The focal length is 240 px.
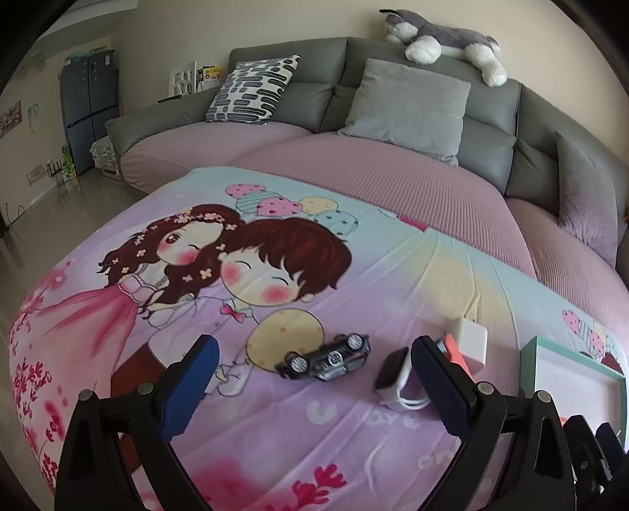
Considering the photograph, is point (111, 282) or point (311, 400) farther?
point (111, 282)

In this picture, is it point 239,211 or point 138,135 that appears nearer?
point 239,211

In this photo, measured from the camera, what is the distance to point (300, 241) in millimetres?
287

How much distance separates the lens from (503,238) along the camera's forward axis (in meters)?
0.365

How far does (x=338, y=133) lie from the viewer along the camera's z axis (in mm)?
719

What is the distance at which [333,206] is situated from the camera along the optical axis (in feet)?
1.158

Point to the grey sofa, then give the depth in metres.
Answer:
(486, 152), 0.626 metres

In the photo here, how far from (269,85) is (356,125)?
453 millimetres

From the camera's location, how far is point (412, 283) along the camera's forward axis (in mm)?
250

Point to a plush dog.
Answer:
[444, 39]

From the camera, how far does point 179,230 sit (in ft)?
0.939

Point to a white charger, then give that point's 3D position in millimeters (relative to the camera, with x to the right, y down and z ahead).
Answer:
(470, 341), at (140, 63, 176)

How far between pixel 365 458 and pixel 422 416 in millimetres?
58

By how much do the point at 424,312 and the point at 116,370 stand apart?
0.998 feet

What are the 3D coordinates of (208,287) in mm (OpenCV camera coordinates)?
(-109, 17, 233)

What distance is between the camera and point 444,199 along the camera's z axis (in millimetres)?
431

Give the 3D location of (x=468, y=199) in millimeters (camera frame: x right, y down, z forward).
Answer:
(352, -162, 450)

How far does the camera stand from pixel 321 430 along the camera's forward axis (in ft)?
0.483

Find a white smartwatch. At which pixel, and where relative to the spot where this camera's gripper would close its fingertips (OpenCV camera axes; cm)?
[395, 375], offset (6.0, 4.1, 2.6)

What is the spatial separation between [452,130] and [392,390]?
0.801m

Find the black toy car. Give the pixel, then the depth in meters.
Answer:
(328,357), 0.164 meters

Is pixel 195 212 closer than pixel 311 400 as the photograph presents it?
No
